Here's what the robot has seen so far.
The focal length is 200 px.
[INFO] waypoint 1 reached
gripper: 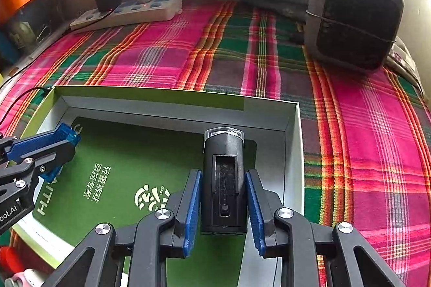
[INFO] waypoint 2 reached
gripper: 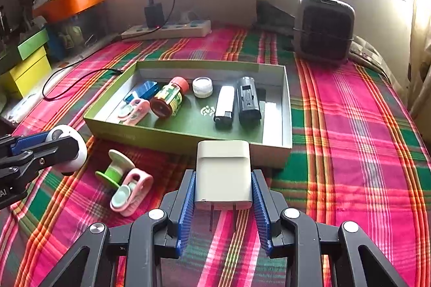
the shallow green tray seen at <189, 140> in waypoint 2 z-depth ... 0.189 meters.
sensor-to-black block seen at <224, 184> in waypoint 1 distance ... 0.108 meters.
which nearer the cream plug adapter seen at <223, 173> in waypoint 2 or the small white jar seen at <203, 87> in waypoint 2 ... The cream plug adapter.
